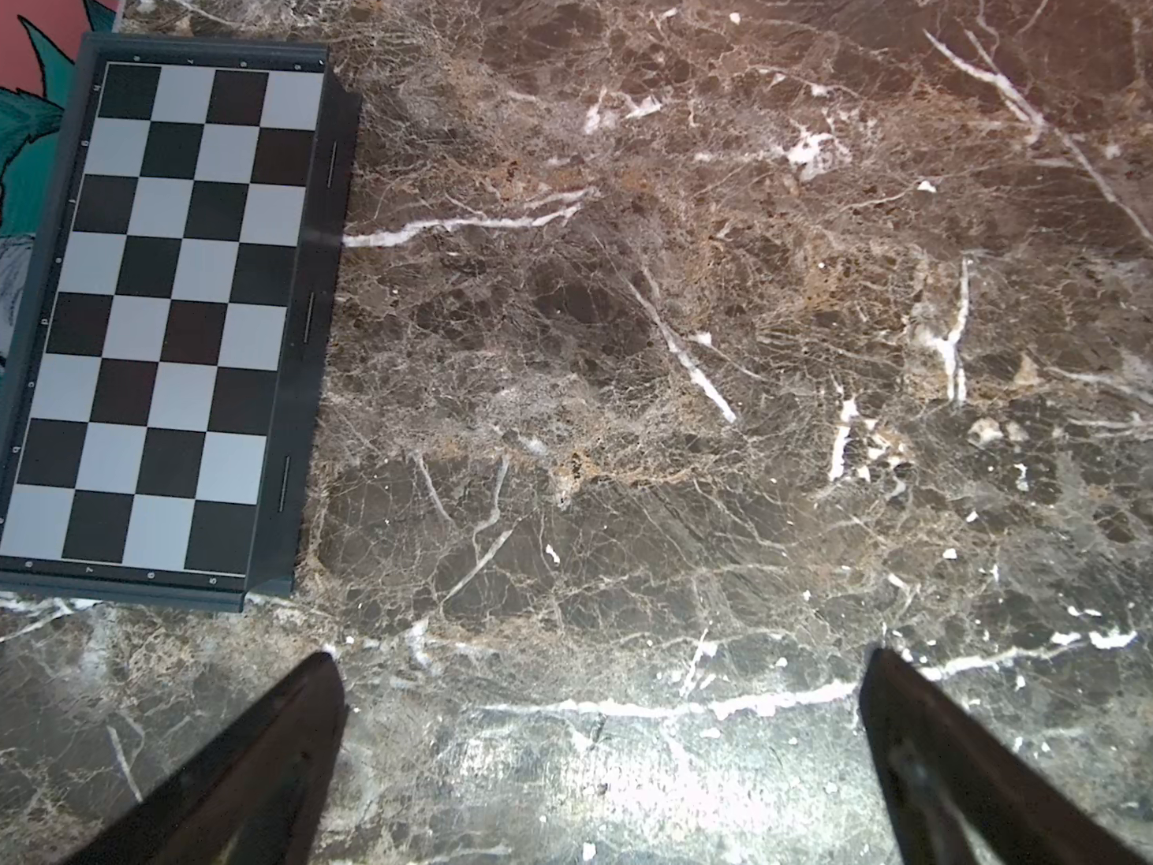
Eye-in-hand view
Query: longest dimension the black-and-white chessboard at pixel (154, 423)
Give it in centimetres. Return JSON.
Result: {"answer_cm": 24.5}
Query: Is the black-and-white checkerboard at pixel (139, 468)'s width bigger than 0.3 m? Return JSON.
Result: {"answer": false}
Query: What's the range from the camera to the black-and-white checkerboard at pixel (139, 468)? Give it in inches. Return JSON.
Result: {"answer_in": 9.1}
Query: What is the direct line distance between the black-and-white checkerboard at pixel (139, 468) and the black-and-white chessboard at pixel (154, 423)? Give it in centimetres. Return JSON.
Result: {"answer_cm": 1.9}
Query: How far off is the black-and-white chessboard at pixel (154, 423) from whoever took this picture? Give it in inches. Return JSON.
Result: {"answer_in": 9.2}
